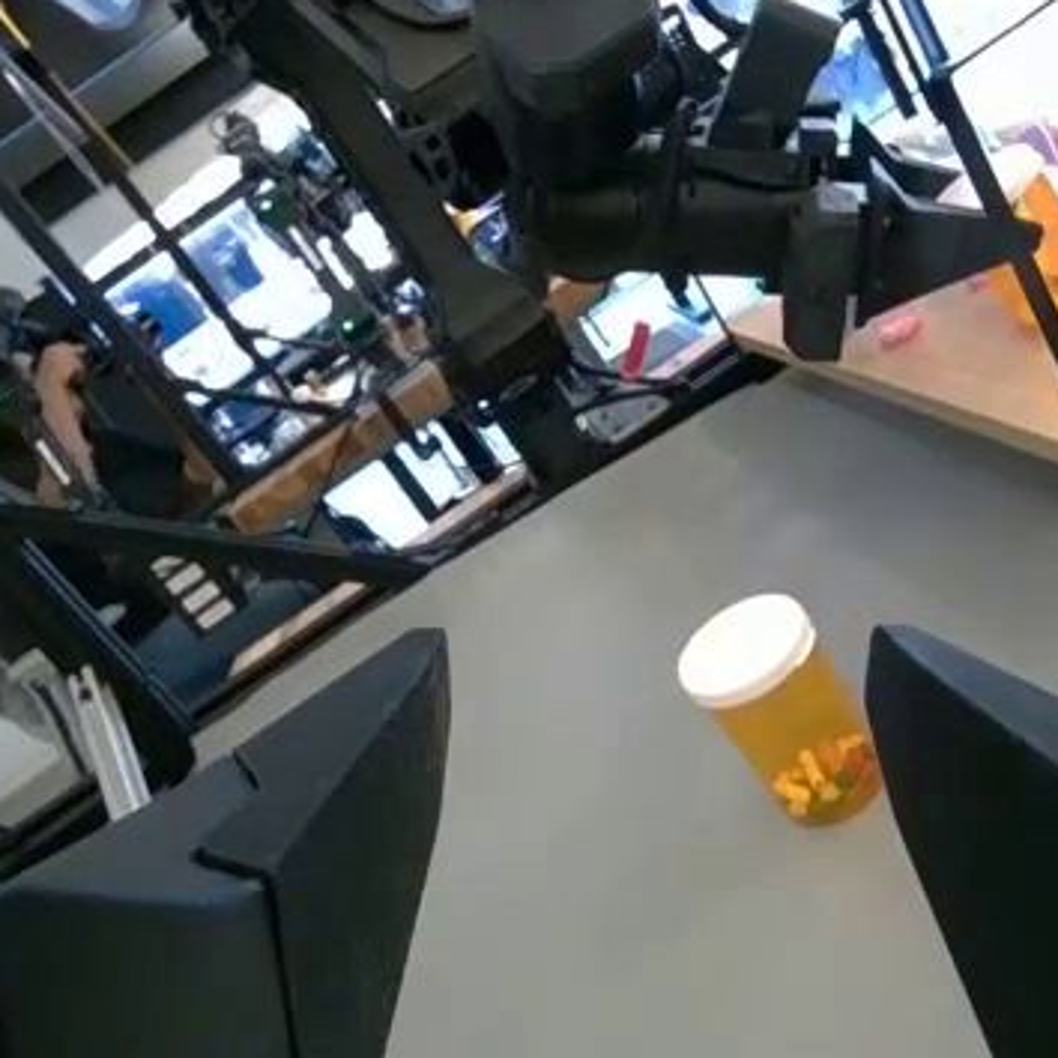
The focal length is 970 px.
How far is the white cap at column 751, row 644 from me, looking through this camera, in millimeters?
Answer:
In camera coordinates, the white cap at column 751, row 644 has a depth of 312 millimeters.
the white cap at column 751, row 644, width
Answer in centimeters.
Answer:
The real width of the white cap at column 751, row 644 is roughly 4.5 centimeters.
